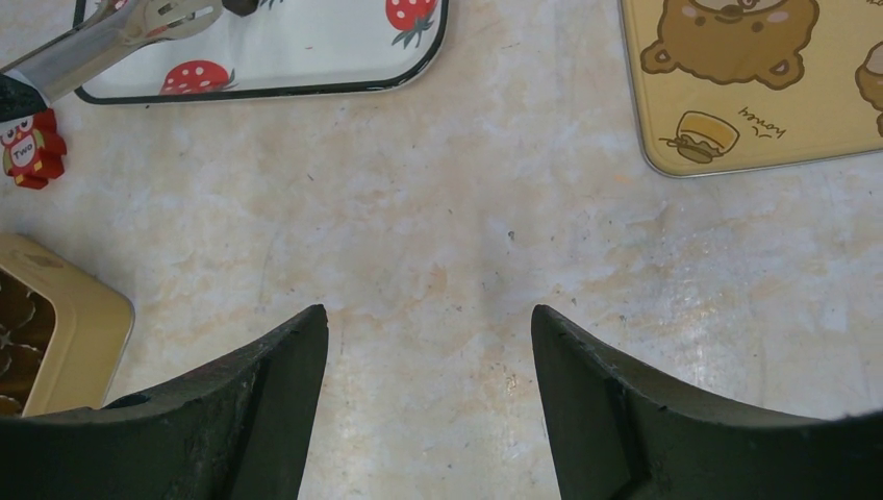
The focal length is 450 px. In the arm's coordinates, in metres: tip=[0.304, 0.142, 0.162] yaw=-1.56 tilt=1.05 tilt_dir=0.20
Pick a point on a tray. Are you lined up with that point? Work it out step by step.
Tray: at (758, 70)
Where the gripper would land if lowered vertically: (504, 319)
Offset right in the image ≈ 0.147 m
Offset up in the image ≈ 0.136 m
Image right, in the arm's axes = (cos(yaw), sin(yaw)) = (cos(-1.56), sin(-1.56)) = (0.011, -1.000)
Image up, in the arm's axes = (-sin(yaw), cos(yaw)) = (1.000, 0.011)
Move = offset right × image right + offset up × image up = 0.147 × (0.011, -1.000) + 0.136 × (1.000, 0.011) = (0.138, -0.146) m
Target = tip + move = (0.304, 0.142) + (0.138, -0.146) = (0.442, -0.004) m
Distance to move = √(0.138² + (-0.146)²) = 0.201 m
Lined up (within 0.02 m)? 0.201 ≥ 0.02, so no
